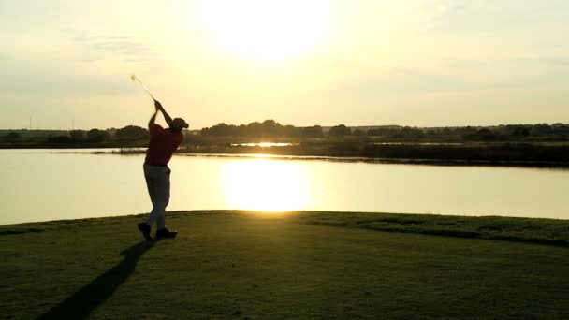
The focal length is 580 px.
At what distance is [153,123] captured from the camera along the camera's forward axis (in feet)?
35.0

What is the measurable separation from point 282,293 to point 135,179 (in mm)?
38586

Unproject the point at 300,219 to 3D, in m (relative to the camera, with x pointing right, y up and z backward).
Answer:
(0.40, -1.47, -14.41)

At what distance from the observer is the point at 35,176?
45.7 meters

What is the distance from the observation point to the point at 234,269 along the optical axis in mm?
8336

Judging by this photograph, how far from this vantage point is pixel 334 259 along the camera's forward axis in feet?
30.0

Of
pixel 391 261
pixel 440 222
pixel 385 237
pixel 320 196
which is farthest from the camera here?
pixel 320 196

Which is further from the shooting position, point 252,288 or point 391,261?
point 391,261

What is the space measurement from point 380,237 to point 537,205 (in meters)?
18.4

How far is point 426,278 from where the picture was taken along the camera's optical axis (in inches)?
310

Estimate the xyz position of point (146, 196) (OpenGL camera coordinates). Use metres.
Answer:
(-7.60, -2.03, -32.12)

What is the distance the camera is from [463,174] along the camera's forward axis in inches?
1881

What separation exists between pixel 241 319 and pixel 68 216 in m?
18.8

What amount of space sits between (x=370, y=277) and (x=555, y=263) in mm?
3169

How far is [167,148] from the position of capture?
10.8 meters

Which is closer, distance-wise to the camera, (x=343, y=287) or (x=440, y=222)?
(x=343, y=287)

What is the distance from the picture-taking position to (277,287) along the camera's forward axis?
7.37 m

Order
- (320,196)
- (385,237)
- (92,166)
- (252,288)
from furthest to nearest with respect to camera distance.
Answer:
(92,166) > (320,196) > (385,237) > (252,288)

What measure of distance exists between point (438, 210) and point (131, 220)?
15.5m

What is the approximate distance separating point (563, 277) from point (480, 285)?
4.56ft

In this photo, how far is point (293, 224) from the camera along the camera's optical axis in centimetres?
1357

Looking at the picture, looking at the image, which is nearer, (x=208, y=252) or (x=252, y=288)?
(x=252, y=288)

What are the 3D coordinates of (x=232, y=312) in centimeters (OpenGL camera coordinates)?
(-56, -166, -635)
